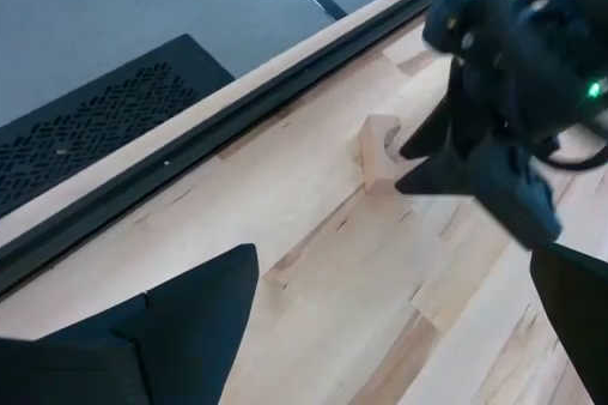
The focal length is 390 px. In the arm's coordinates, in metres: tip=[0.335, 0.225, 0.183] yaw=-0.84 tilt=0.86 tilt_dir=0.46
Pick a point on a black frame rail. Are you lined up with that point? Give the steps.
Black frame rail: at (11, 266)
Spot straight below the gripper: (294, 336)
Error right in the image ≈ -0.173 m
Error up in the image ≈ 0.030 m
Image right, in the arm's axes = (cos(yaw), sin(yaw)) = (cos(-0.84), sin(-0.84)) = (0.667, -0.745)
Image up, in the arm's axes = (-sin(yaw), cos(yaw)) = (0.745, 0.667)
Move = error right × image right + error up × image up = -0.173 × (0.667, -0.745) + 0.030 × (0.745, 0.667) = (-0.093, 0.149) m
Goal = tip + move = (0.335, 0.225) + (-0.093, 0.149) = (0.242, 0.374) m
Length of the move = √((-0.093)² + 0.149²) = 0.176 m
Lined up (within 0.02 m)? 0.176 ≥ 0.02, so no
